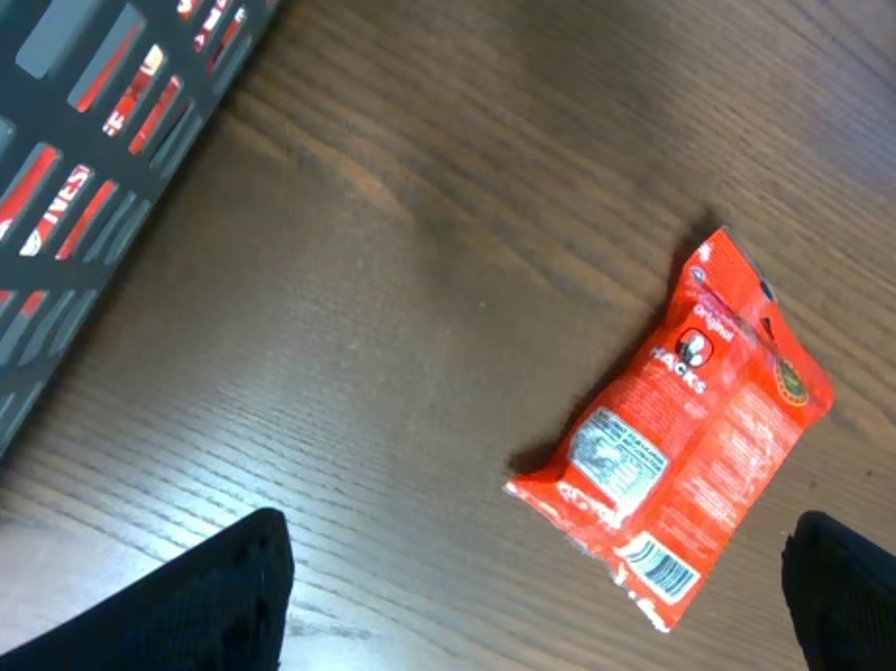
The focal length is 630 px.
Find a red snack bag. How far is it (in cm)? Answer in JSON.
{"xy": [670, 456], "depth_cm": 29.2}
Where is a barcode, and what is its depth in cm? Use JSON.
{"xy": [656, 565], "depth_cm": 29.7}
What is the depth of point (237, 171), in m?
0.28
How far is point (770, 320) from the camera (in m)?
0.33
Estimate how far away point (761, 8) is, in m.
0.35
